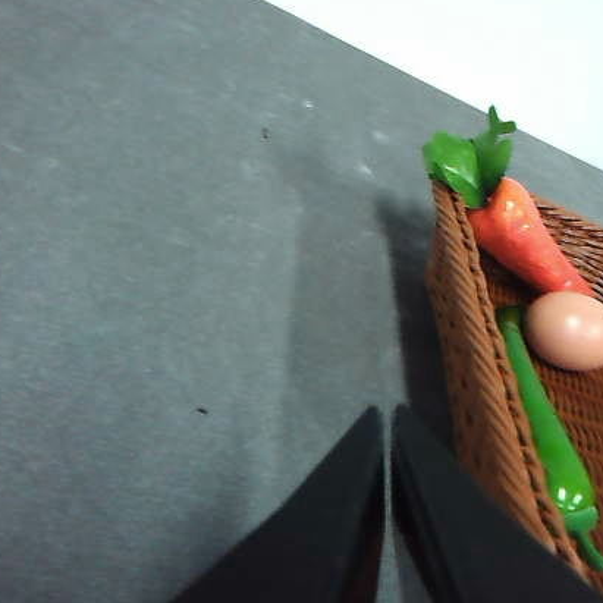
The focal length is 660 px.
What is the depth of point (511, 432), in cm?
23.3
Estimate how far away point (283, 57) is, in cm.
59.9
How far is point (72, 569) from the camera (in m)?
0.20
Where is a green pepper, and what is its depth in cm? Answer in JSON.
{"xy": [568, 476], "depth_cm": 26.2}
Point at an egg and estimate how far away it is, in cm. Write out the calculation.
Pixel: (571, 329)
Edge pixels: (572, 292), (572, 370)
Size in pixels = 370 - 292 = 78 px
True size ≈ 4.4 cm
Distance = focal length * true size / size in pixels = 660 * 4.4 / 78 = 37.2 cm
